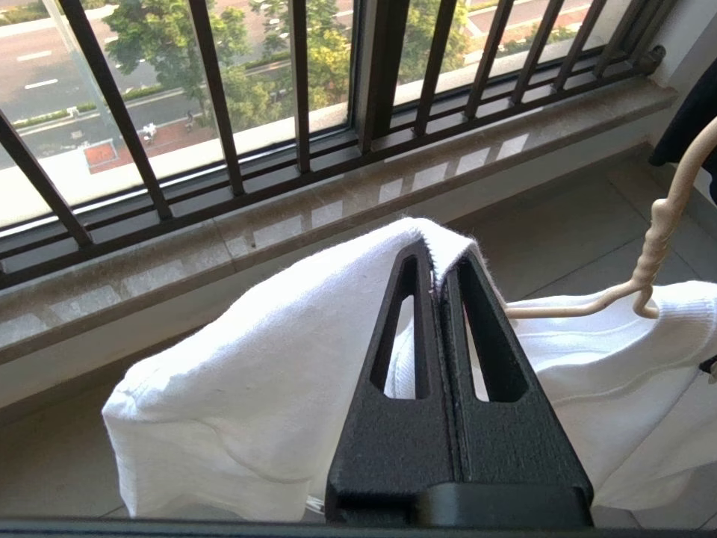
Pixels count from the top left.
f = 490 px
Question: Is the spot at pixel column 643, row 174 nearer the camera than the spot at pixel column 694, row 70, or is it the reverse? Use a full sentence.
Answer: Looking at the spot at pixel column 643, row 174 and the spot at pixel column 694, row 70, what sits nearer the lens is the spot at pixel column 694, row 70.

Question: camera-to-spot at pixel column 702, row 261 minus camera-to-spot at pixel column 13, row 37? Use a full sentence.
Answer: Subtracting the depth of the spot at pixel column 13, row 37 from that of the spot at pixel column 702, row 261 gives 64.7 cm.

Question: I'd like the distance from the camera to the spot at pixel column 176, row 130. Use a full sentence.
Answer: Looking through the camera, the spot at pixel column 176, row 130 is about 81.0 cm away.

